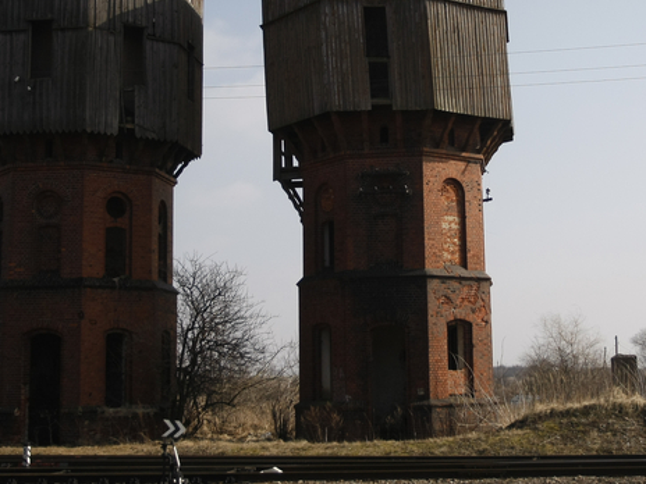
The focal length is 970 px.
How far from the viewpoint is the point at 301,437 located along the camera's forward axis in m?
24.7

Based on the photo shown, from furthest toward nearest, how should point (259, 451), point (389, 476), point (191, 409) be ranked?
point (191, 409)
point (259, 451)
point (389, 476)

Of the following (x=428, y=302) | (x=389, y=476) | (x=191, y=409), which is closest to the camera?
(x=389, y=476)

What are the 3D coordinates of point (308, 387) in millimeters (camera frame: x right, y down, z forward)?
(-349, 3677, 24948)

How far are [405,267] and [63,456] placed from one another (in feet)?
30.0

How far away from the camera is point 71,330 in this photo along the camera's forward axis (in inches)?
1000

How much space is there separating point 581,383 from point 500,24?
10.2 m

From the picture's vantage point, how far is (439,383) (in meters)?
23.5

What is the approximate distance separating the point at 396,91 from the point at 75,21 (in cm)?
896

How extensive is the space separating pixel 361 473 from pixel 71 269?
14401 millimetres

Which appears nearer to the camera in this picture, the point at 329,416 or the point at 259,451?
the point at 259,451

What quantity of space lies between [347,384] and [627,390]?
21.7 ft

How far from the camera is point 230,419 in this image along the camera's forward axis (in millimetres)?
29501

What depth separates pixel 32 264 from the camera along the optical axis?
25925mm

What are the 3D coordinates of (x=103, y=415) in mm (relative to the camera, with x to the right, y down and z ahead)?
(-5471, 4334, 25180)

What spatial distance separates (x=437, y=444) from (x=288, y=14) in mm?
12388

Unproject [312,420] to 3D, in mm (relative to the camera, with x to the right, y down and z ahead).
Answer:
(-234, 4389, 24234)

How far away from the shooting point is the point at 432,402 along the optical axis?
915 inches

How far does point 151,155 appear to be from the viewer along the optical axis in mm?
27351

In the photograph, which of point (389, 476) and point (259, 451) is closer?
point (389, 476)

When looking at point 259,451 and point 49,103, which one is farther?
point 49,103

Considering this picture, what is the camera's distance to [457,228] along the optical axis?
2480 centimetres

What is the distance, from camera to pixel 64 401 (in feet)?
82.0
